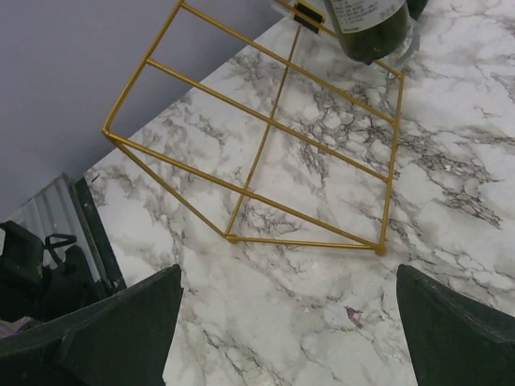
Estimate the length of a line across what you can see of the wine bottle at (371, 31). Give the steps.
Actual size ≈ 7.1 cm
Endpoints: (336, 31), (407, 31)
Size in pixels = 407 - 336 = 71 px
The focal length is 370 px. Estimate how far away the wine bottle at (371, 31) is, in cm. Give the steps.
Depth = focal length × actual size / size in pixels = 370 × 7.1 / 71 = 37.0 cm
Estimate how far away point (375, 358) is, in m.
0.343
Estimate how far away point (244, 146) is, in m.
0.544
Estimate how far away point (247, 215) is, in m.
0.479
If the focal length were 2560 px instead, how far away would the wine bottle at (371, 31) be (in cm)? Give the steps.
Depth = focal length × actual size / size in pixels = 2560 × 7.1 / 71 = 256.0 cm
